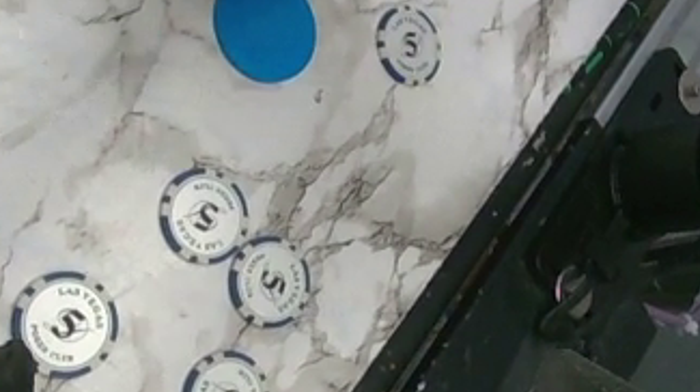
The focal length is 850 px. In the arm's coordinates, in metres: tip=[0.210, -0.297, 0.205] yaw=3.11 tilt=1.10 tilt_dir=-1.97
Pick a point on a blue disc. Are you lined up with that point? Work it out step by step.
Blue disc: at (261, 16)
Where the gripper would land, going straight down: (1, 362)
Error right in the picture ≈ 0.103 m
Error up in the picture ≈ 0.150 m
Picture right, in the arm's axes = (cos(yaw), sin(yaw)) = (cos(3.11), sin(3.11)) = (-1.000, 0.032)
Picture up, in the arm's axes = (-sin(yaw), cos(yaw)) = (-0.032, -1.000)
Move = error right × picture right + error up × picture up = 0.103 × (-1.000, 0.032) + 0.150 × (-0.032, -1.000) = (-0.108, -0.147) m
Target = tip + move = (0.210, -0.297) + (-0.108, -0.147) = (0.102, -0.444) m
Distance to move = √((-0.108)² + (-0.147)²) = 0.182 m
Lined up (within 0.02 m)? 0.182 ≥ 0.02, so no
